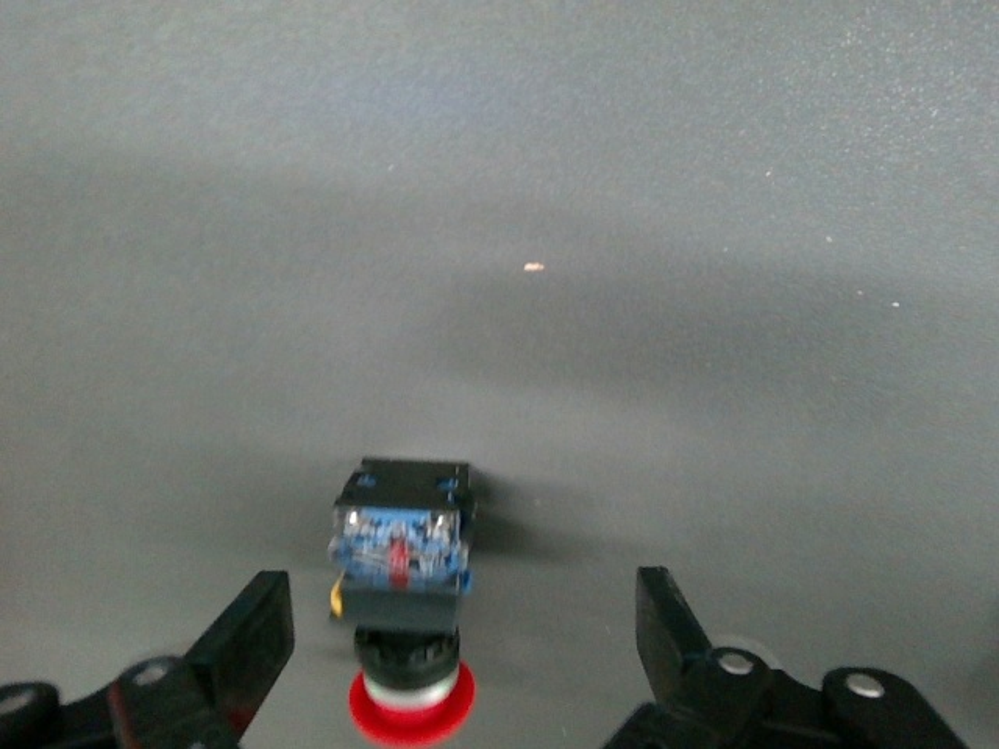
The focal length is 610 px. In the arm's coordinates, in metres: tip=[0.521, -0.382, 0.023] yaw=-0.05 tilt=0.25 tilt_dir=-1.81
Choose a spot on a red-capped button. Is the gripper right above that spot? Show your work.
Red-capped button: at (403, 571)
Spot straight below the gripper: (466, 609)
Gap right in the picture: about -0.017 m
Gap up in the picture: about 0.011 m
Picture right, in the arm's axes = (cos(yaw), sin(yaw)) = (cos(-0.05), sin(-0.05)) = (0.999, -0.050)
Picture up, in the arm's axes = (-sin(yaw), cos(yaw)) = (0.050, 0.999)
Move = gap right * picture right + gap up * picture up = -0.017 * (0.999, -0.050) + 0.011 * (0.050, 0.999) = (-0.016, 0.012) m
New position = tip + move = (0.521, -0.382) + (-0.016, 0.012) = (0.505, -0.370) m
Length of the move = sqrt((-0.016)^2 + 0.012^2) = 0.02000 m
Lined up (within 0.02 m)? 0.02000 >= 0.02, so no
